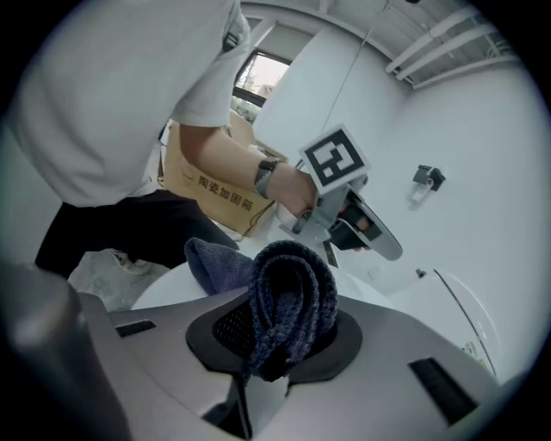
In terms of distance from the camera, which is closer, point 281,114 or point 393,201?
point 393,201

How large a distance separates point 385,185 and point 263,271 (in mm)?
1404

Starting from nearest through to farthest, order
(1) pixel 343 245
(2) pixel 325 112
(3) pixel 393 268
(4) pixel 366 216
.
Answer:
(4) pixel 366 216 → (1) pixel 343 245 → (3) pixel 393 268 → (2) pixel 325 112

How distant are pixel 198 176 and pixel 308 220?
74.1 centimetres

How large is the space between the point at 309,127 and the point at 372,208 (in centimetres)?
121.7

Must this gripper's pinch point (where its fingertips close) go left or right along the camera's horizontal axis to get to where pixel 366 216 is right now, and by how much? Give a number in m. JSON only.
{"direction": "right", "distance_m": 0.118}

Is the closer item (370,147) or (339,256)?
(339,256)

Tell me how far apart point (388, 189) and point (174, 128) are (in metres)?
1.644

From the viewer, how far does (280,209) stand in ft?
4.341

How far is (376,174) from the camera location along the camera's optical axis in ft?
3.805

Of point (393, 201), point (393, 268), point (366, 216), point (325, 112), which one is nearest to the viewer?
point (366, 216)

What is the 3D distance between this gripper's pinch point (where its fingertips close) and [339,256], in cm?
122.5

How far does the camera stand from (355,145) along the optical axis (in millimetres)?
117

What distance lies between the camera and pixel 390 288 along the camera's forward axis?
0.532 metres

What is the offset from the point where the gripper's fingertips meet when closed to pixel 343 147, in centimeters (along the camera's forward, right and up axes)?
(1.8, 8.1, 13.5)

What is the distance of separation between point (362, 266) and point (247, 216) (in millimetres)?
889

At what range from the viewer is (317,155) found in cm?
14.1

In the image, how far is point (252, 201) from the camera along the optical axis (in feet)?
2.403

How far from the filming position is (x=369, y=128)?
1.235m

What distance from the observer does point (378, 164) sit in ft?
3.913

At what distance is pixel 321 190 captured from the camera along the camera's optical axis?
0.471 ft

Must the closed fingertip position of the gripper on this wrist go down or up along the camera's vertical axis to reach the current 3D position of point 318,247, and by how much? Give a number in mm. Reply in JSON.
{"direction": "down", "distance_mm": 231}

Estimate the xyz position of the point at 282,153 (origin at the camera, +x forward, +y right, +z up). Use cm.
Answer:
(161.3, 8.8, 89.4)

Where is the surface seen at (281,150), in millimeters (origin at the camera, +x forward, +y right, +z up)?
(1597, 65, 937)

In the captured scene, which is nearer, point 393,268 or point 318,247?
point 393,268

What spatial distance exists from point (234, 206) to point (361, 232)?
2.321 ft

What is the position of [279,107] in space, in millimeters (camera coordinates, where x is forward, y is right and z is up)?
(1338, 40, 1443)
